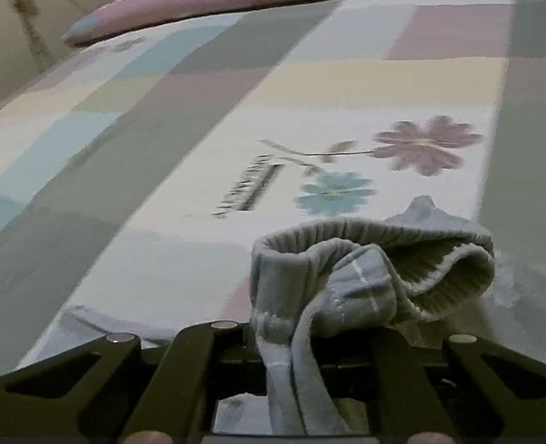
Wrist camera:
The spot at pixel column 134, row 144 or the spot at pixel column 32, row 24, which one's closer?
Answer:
spot at pixel column 134, row 144
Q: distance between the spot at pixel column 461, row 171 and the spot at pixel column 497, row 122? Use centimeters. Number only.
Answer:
8.8
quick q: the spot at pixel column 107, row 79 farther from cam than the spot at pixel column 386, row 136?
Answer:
Yep.
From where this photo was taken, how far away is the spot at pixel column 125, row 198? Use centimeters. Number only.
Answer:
55.3
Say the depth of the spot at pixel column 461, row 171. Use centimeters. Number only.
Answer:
41.9
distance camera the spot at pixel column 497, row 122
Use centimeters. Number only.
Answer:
45.2
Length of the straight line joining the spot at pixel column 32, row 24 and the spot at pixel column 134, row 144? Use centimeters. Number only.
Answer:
152.1
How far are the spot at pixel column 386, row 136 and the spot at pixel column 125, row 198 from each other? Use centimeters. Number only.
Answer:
31.1
